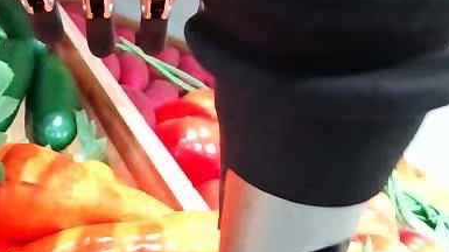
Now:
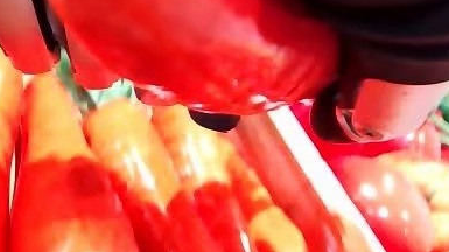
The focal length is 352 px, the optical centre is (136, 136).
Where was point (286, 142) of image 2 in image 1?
[161, 182]
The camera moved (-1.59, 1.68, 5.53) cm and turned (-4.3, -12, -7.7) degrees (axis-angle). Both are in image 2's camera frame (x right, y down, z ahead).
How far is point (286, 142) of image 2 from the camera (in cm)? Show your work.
Match in image 1: (161, 182)
Lens distortion: small
Corrected for the turn = (161, 182) rotated by (4.3, 12, 7.7) degrees = (232, 165)
Parallax in x = 232 − 286 = -54 px
Pixels from centre = 232 − 136 = 96 px
Depth = (focal length × move right − pixels from centre × move ahead) / parallax = (352 × (-1.59) − 96 × 5.53) / (-54) = (-559.68 − 530.88) / (-54) = -1090.56 / (-54) = 20.2 cm
